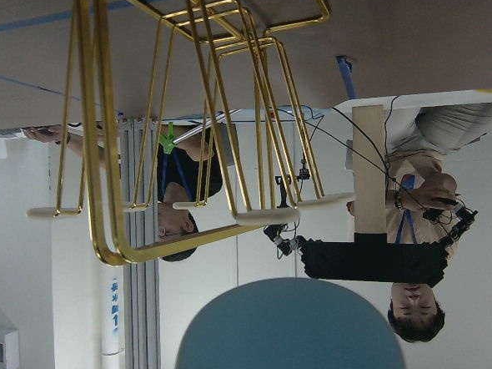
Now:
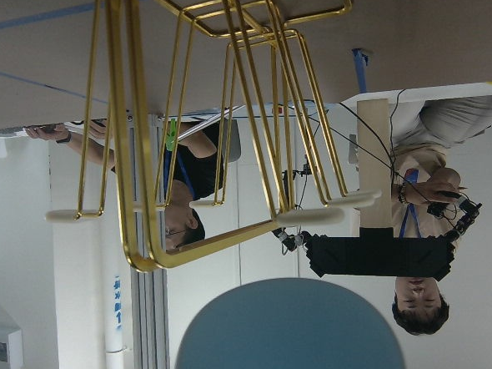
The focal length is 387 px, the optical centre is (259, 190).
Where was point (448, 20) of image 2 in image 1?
[425, 29]
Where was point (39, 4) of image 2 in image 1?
[29, 10]
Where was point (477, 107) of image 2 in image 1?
[471, 114]
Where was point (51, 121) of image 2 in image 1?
[47, 123]
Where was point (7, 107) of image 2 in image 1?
[3, 108]
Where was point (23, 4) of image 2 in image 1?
[13, 10]
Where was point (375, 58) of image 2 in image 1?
[359, 65]
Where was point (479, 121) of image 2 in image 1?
[473, 128]
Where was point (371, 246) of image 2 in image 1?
[364, 251]
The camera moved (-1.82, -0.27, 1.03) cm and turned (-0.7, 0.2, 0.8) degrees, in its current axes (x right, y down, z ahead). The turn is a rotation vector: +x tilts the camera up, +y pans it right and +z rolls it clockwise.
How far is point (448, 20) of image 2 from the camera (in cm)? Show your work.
Match in image 1: (425, 29)
Lens distortion: small
Corrected for the turn = (425, 29) rotated by (0.7, -0.2, -0.8) degrees = (422, 21)
Disparity in x = 422 - 448 = -26 px
Pixels from centre = 422 - 259 = 163 px
Depth = (focal length * move right - pixels from centre * move ahead) / disparity = (387 * (-1.82) - 163 * 1.03) / (-26) = (-704.34 - 167.89) / (-26) = -872.23 / (-26) = 33.5 cm
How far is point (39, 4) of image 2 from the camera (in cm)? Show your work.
Match in image 1: (29, 10)
Lens distortion: small
Corrected for the turn = (29, 10) rotated by (0.7, -0.2, -0.8) degrees = (23, 7)
Disparity in x = 23 - 39 = -16 px
Pixels from centre = 23 - 259 = -236 px
Depth = (focal length * move right - pixels from centre * move ahead) / disparity = (387 * (-1.82) - (-236) * 1.03) / (-16) = (-704.34 - (-243.08)) / (-16) = -461.26 / (-16) = 28.8 cm
